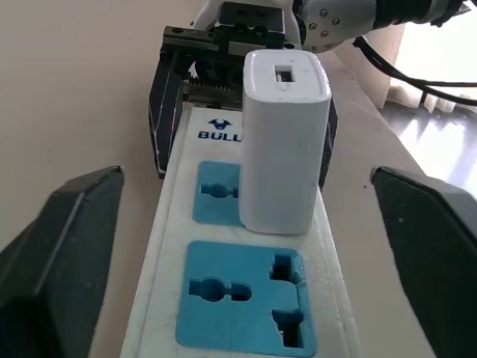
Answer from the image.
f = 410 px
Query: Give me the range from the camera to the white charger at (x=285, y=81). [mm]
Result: 124 mm
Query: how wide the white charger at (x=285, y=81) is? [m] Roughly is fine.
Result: 0.02 m
